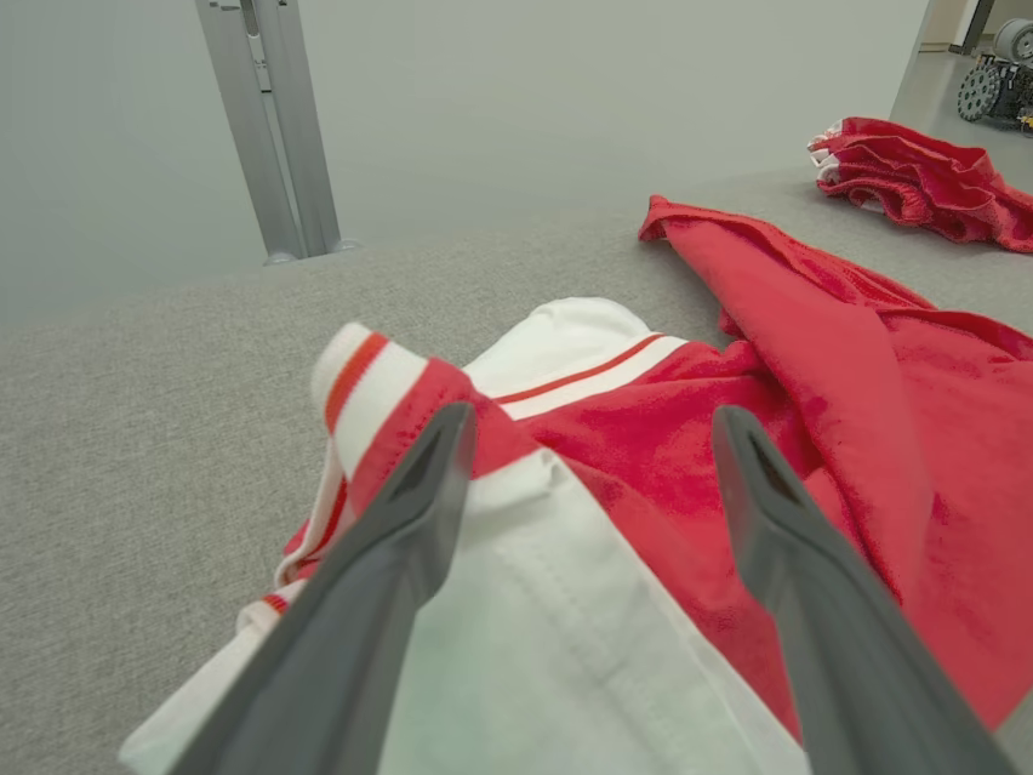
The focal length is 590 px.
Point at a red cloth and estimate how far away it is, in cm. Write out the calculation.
Pixel: (934, 180)
Endpoints: (938, 232), (963, 147)
Size in pixels = sqrt((963 - 938)**2 + (232 - 147)**2) = 89 px
Actual size ~ 5.9 cm
Depth = focal length * actual size / size in pixels = 590 * 5.9 / 89 = 39.1 cm
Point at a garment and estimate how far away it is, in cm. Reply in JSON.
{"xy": [987, 462], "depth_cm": 23.3}
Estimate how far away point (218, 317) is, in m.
0.295
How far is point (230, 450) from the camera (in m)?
0.221
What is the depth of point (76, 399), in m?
0.240
